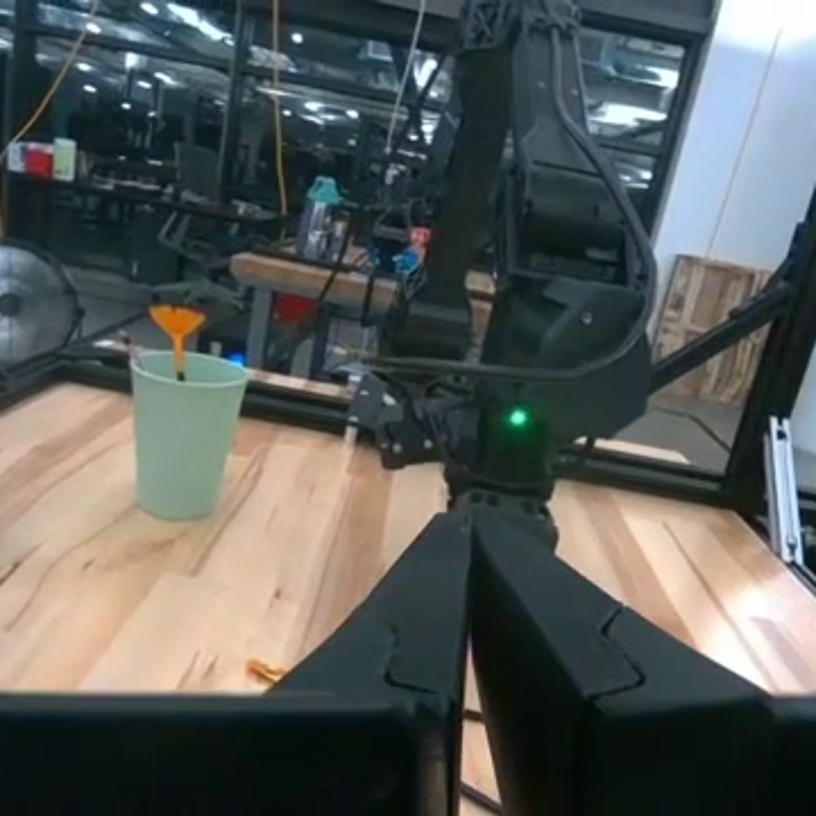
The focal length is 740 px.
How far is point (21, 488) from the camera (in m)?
0.528
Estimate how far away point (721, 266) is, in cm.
453.4
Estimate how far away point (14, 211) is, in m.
3.789
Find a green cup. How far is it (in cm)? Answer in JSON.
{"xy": [187, 411], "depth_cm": 49.5}
